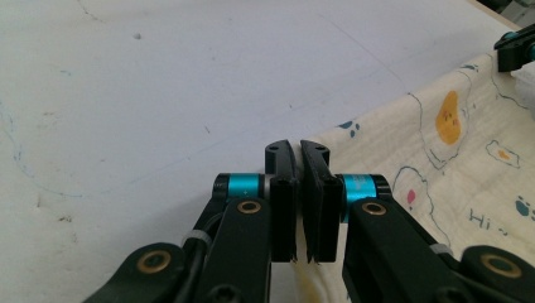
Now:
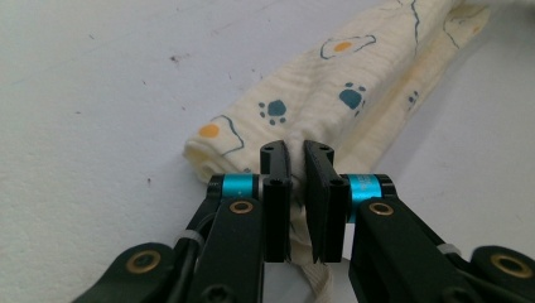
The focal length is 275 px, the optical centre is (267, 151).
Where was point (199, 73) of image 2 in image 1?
hidden
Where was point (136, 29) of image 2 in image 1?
[249, 124]
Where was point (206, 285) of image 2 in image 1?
on the gripper
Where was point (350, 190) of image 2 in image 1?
on the gripper
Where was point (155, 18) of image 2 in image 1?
[267, 112]
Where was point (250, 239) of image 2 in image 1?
on the gripper
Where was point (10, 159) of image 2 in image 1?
hidden
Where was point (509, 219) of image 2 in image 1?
out of view
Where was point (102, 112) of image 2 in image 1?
hidden
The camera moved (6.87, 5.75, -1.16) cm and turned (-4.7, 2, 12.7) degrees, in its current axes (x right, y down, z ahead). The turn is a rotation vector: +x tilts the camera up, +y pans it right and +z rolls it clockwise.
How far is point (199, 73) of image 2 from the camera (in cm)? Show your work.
Same point in image 1: hidden, so can't triangulate
Depth by eye ~ 17.7 cm
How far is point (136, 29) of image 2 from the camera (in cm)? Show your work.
Same point in image 1: (249, 124)
Lens distortion: small
Without the rotation = (249, 124) rotated by (4.7, -2, -12.7) degrees = (231, 107)
Shift in x = 231 - 136 = 95 px
Pixels from centre = 231 - 267 = -36 px
Depth = (focal length * move right - pixels from centre * move ahead) / shift = (275 * 6.87 - (-36) * (-1.16)) / 95 = (1889.25 - 41.76) / 95 = 1847.49 / 95 = 19.4 cm
